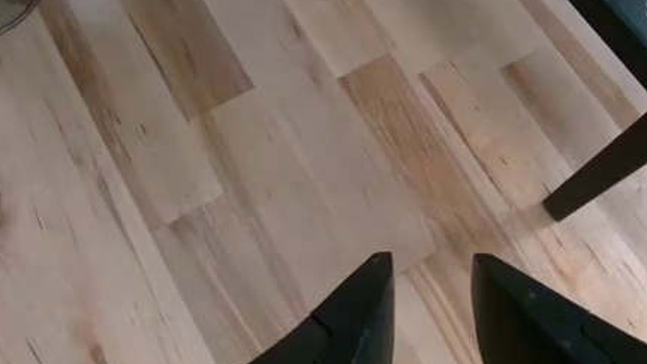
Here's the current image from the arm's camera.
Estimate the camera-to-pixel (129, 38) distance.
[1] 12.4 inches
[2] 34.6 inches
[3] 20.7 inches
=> 1
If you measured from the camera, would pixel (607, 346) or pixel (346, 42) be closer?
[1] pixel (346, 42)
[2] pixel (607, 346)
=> 2
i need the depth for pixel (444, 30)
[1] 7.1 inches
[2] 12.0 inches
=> 2
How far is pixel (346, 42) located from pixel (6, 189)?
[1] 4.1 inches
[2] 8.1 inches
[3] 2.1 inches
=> 2
